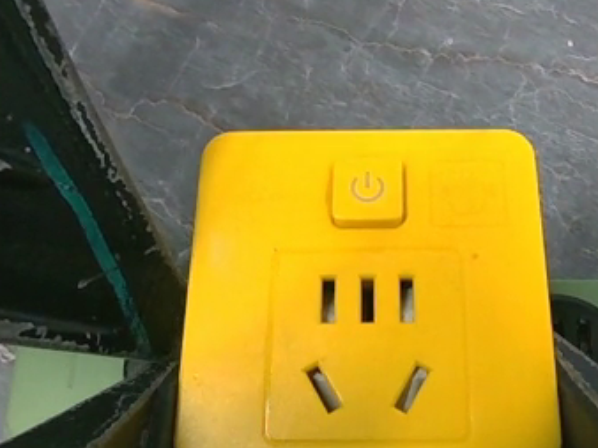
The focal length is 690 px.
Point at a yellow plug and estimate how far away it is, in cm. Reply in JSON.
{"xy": [370, 335], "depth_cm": 10.7}
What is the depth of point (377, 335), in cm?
10.7
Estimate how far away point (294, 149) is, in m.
0.118
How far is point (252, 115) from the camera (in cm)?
22.5
